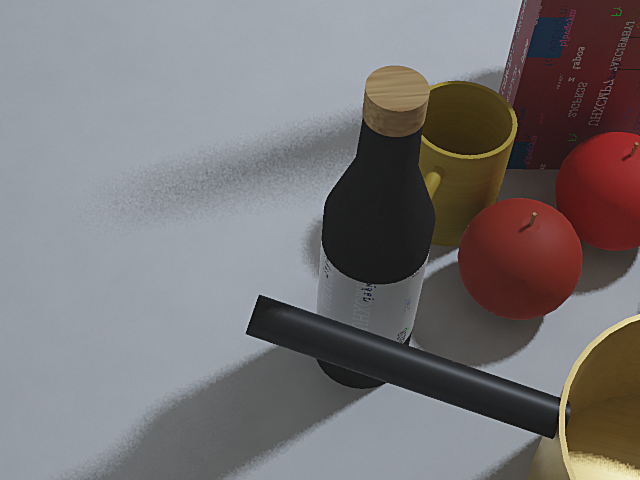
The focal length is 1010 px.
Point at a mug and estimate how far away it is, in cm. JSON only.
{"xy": [464, 132], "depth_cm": 70.2}
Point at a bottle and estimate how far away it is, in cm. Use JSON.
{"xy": [379, 220], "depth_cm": 50.6}
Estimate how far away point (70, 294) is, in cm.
66.2
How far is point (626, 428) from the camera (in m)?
0.62
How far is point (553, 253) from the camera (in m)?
0.61
